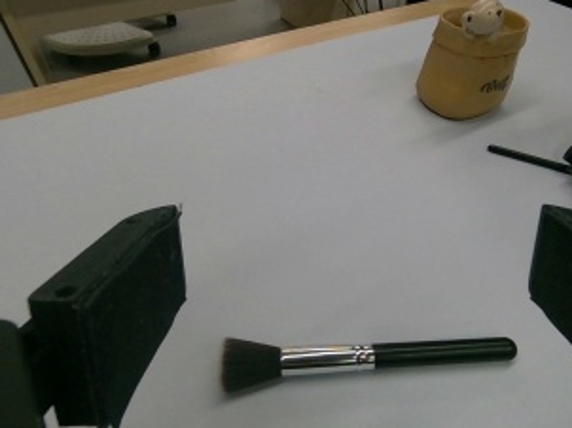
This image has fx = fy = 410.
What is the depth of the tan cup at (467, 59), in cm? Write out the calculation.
Actual size ≈ 7.5 cm
Edges: (430, 47), (513, 75)
Apparent size = √((513 − 430)² + (75 − 47)²) = 88 px
Distance = focal length × actual size / apparent size = 410 × 7.5 / 88 = 34.9 cm
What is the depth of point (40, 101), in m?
0.424
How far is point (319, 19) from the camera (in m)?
1.846
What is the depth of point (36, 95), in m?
0.433
